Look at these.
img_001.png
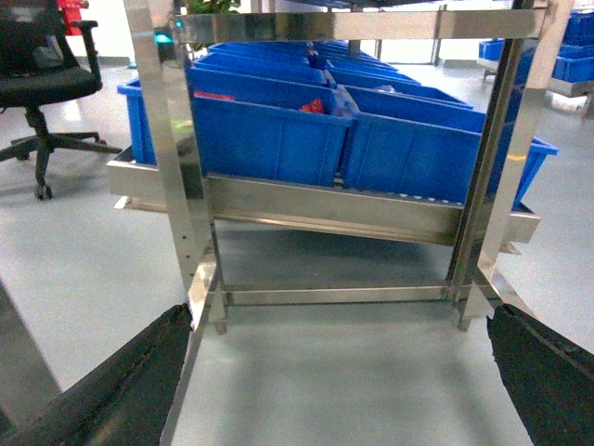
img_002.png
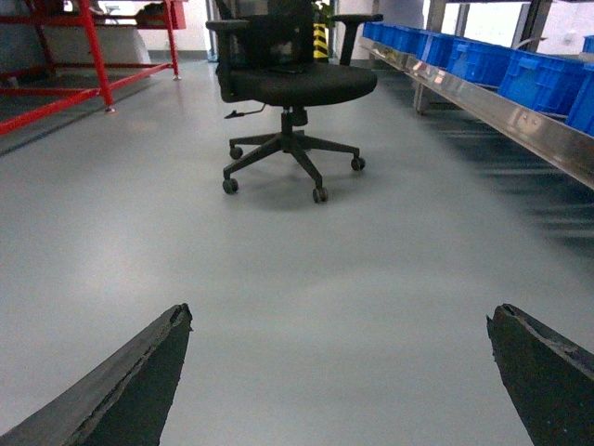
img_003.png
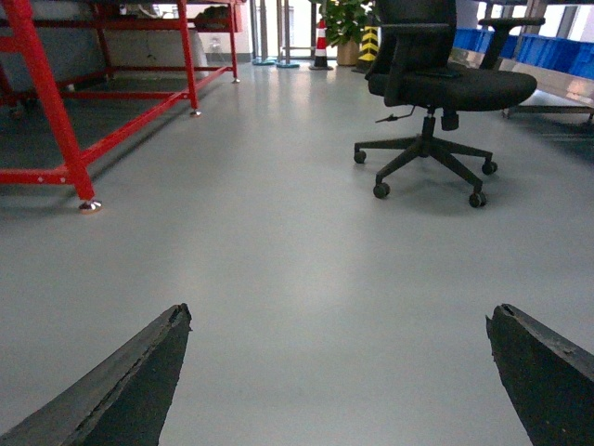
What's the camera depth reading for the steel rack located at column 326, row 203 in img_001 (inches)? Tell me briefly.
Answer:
Looks like 32.8 inches.
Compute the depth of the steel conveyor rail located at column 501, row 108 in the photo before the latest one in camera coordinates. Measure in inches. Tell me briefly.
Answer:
Looks like 50.4 inches.
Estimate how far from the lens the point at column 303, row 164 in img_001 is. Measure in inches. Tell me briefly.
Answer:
Roughly 32.7 inches.
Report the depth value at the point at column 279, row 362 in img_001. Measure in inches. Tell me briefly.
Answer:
Roughly 31.5 inches.
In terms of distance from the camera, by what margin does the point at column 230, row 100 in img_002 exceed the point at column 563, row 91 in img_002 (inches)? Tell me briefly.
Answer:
Approximately 10.1 inches.
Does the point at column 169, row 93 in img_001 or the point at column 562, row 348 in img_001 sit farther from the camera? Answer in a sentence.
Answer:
The point at column 169, row 93 in img_001 is deeper.
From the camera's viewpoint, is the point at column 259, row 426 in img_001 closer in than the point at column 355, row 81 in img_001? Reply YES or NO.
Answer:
YES
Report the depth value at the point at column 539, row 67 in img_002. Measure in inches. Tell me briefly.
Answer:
Approximately 46.8 inches.
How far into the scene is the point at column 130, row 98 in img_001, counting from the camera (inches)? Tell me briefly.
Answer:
Close to 29.9 inches.
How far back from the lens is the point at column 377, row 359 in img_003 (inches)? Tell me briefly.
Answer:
About 31.9 inches from the camera.
